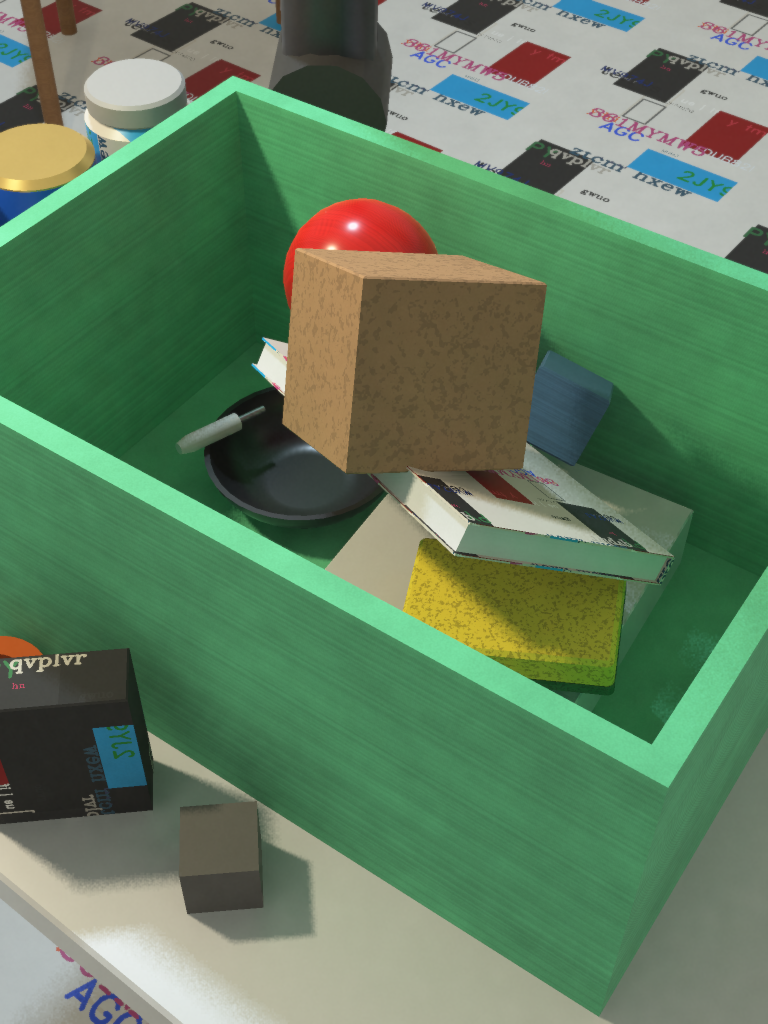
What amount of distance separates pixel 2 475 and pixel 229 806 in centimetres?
16.6

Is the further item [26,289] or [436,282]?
[26,289]

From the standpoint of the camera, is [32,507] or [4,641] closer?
[32,507]

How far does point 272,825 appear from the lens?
1.924 feet

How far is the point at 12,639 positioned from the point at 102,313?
0.170 metres

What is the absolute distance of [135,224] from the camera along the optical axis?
0.666 metres

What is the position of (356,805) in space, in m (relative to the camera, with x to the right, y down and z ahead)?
(-0.011, 0.119, 0.539)

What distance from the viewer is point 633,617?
0.625 m

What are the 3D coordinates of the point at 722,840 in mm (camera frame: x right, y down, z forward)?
(148, 144, 583)

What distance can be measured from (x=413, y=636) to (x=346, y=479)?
288mm

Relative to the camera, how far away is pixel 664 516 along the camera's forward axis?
65.6cm

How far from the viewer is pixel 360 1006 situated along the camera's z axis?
53.1 centimetres

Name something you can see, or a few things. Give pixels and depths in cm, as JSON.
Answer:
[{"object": "plug", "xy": [215, 431], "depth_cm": 70.1}, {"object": "sponge", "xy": [523, 616], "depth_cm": 57.1}]

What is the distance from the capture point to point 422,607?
582mm

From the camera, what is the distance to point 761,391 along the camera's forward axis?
2.003 ft

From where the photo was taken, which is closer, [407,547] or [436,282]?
[436,282]

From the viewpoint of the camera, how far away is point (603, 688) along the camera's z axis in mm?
564

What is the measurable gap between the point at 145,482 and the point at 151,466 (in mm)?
246
